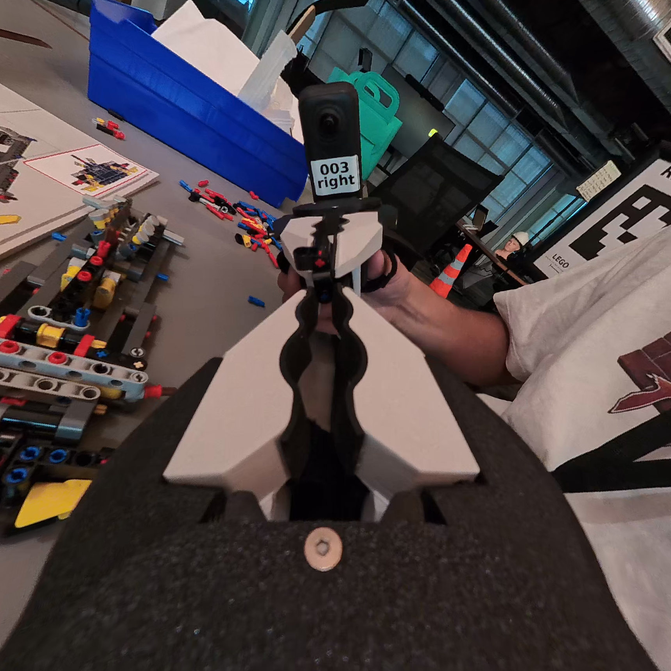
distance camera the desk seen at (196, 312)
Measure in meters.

About 0.240 m.

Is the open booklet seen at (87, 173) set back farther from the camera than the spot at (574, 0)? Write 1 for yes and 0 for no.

0

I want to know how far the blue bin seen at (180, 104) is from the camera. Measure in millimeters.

Roughly 390 mm.

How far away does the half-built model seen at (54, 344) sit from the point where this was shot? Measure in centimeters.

Approximately 14.2 cm.

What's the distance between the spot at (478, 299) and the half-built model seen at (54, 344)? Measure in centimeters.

approx 502.9 cm

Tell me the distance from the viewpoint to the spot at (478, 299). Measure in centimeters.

Estimated at 462.8 cm.

